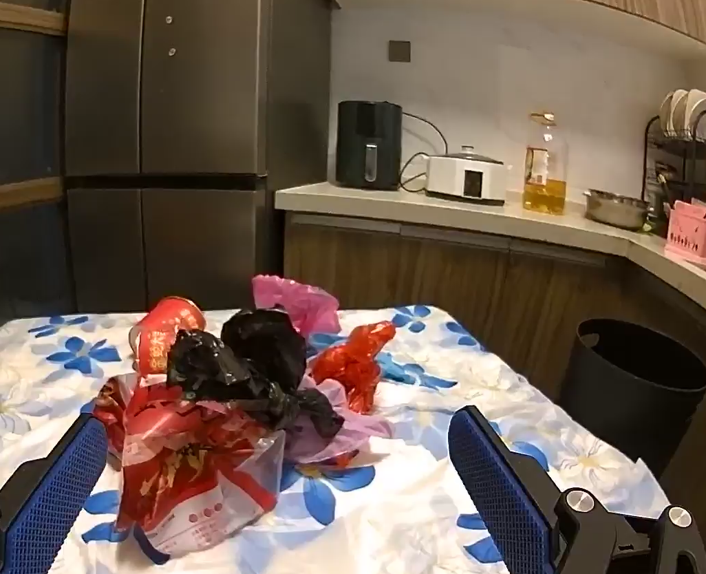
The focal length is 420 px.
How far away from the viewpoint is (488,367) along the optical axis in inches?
22.49

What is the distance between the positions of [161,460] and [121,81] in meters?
1.152

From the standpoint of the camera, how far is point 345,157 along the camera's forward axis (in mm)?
1359

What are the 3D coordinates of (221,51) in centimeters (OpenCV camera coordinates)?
(-30.4, -59.8, 89.8)

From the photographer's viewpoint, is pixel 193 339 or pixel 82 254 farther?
pixel 82 254

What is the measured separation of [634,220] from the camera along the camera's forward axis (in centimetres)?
121.7

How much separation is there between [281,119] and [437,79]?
722mm

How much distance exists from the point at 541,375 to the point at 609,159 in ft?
3.076

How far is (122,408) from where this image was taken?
27.8 cm

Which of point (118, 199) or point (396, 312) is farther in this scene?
point (118, 199)

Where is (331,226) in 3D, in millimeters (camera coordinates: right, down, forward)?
(-57, -164, 1124)

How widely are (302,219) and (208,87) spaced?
0.440 metres

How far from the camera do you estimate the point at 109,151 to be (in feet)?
3.402

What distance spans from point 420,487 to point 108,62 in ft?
4.244

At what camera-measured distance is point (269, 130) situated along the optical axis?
3.329 ft

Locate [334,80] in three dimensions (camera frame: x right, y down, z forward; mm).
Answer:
(-46, -814, 1522)

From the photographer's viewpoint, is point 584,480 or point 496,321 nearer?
point 584,480

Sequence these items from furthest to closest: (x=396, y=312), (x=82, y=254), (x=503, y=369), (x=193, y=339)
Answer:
1. (x=82, y=254)
2. (x=396, y=312)
3. (x=503, y=369)
4. (x=193, y=339)

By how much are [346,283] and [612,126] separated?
1.265 meters

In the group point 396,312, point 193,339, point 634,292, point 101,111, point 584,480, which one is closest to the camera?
point 193,339

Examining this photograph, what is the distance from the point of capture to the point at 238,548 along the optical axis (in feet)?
0.776

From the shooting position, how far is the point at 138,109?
98.0 centimetres

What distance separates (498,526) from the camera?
0.077 m
